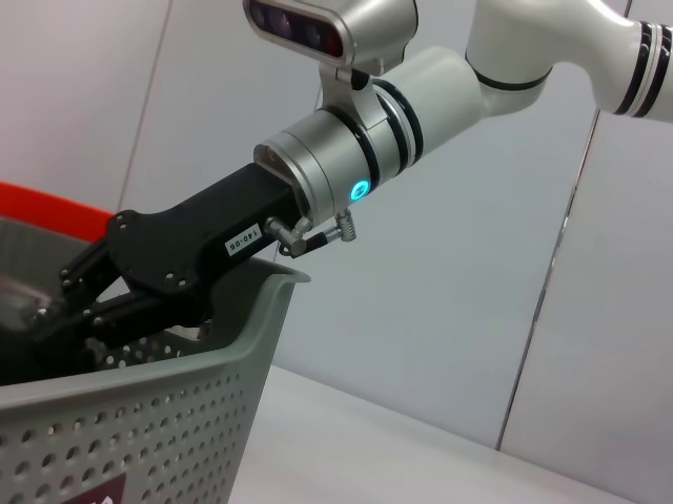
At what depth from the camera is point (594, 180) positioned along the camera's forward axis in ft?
2.611

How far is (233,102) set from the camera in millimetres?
915

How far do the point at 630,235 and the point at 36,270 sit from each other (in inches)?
25.84

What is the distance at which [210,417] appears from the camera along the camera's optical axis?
0.979 ft

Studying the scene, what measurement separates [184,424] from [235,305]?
0.132 meters

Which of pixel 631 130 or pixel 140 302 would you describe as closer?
pixel 140 302

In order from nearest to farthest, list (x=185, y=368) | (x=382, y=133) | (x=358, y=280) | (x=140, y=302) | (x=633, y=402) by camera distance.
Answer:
(x=185, y=368)
(x=140, y=302)
(x=382, y=133)
(x=633, y=402)
(x=358, y=280)

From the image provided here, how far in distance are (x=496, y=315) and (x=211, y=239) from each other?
1.886 ft

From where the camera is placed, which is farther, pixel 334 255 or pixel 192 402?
pixel 334 255

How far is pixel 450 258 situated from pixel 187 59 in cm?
45.2

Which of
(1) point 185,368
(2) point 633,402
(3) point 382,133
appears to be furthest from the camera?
(2) point 633,402

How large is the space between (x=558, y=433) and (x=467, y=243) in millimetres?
262

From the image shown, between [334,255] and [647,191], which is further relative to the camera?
[334,255]

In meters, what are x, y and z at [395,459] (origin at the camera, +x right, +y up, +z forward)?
(0.070, -0.214, 0.677)

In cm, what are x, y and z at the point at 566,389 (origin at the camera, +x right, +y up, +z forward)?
(29.1, -16.4, 79.6)

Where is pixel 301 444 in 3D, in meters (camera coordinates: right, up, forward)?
(-0.028, -0.188, 0.642)

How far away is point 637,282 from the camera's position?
0.774 m

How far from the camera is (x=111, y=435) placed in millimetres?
228

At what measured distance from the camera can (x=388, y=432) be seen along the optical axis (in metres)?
0.764

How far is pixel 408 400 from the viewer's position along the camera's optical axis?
2.859 ft

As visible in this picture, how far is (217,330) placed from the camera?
404mm

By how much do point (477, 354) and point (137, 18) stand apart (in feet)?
1.947

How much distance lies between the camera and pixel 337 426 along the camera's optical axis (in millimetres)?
730
